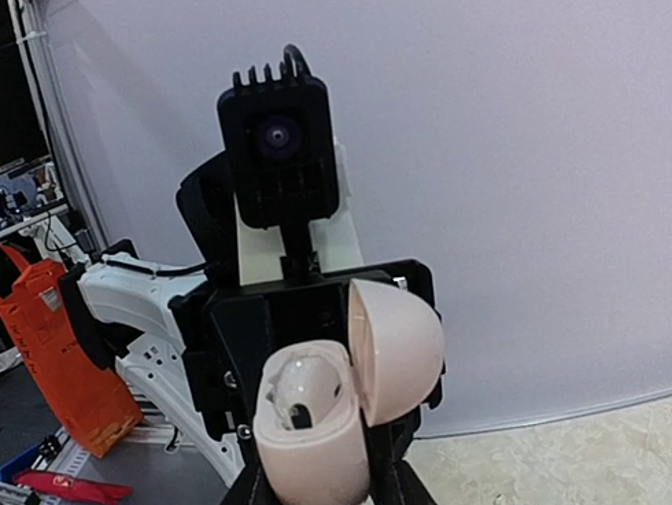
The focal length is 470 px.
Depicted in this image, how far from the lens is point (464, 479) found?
0.538 m

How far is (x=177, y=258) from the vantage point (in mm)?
616

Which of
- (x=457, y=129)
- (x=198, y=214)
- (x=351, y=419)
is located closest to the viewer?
(x=351, y=419)

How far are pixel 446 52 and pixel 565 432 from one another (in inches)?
19.96

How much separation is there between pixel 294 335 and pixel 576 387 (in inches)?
23.96

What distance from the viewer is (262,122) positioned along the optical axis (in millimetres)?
142

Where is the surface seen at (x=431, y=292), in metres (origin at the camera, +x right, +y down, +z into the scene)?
(0.037, 0.016, 0.182)

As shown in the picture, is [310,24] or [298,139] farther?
[310,24]

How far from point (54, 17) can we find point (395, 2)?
44.1 centimetres

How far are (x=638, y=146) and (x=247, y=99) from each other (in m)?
0.509

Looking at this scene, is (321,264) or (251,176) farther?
(321,264)

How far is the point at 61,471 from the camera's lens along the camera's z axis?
662mm

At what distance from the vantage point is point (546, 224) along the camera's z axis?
521 millimetres

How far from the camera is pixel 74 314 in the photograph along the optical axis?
43.9cm

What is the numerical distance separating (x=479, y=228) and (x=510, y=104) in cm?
14.9

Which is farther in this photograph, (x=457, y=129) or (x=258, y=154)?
(x=457, y=129)

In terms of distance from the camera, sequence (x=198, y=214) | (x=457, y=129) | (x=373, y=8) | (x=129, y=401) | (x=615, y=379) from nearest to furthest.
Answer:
(x=198, y=214)
(x=373, y=8)
(x=457, y=129)
(x=615, y=379)
(x=129, y=401)

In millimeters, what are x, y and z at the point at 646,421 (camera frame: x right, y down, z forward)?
(430, 235, 521)

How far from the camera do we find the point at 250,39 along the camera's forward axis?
18.74 inches

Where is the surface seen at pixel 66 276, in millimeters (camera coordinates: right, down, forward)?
(-271, 25, 417)

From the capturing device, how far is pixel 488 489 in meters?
0.514

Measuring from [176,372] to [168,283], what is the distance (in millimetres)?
142

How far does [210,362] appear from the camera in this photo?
16.9 centimetres
